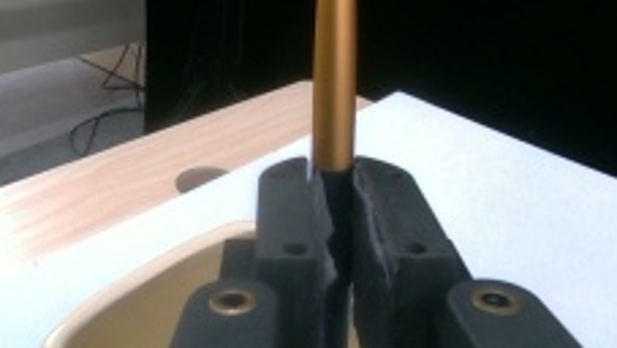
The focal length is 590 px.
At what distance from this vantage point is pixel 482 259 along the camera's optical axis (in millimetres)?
363

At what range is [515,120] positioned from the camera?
1122 mm

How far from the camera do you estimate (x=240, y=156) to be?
18.10 inches

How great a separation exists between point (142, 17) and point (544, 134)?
46.22 inches

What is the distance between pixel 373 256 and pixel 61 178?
0.358 metres

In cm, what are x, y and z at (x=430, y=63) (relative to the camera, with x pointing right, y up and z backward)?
(23.7, 21.5, -116.3)

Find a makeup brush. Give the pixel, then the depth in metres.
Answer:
[332,20], 0.096 metres

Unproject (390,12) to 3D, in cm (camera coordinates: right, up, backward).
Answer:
(15.9, 31.9, -116.8)

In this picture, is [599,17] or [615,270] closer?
[615,270]

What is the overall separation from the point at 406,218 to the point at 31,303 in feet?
0.765

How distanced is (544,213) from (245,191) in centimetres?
21.5

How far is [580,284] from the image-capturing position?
36.0 cm

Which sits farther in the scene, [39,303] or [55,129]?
[55,129]

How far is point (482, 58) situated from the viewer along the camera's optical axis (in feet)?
3.633

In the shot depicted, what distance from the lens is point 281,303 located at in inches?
2.99

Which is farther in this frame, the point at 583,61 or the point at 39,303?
the point at 583,61

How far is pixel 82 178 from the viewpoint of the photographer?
0.398 metres

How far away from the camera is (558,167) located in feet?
1.645
